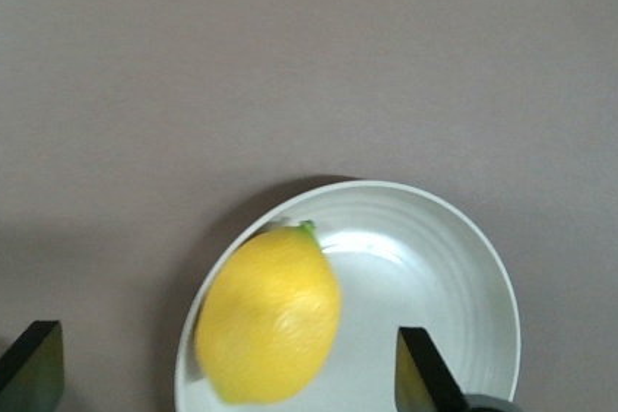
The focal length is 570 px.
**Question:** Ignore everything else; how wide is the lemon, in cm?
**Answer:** 7.3 cm

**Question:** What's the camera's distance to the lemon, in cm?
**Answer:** 24.6 cm

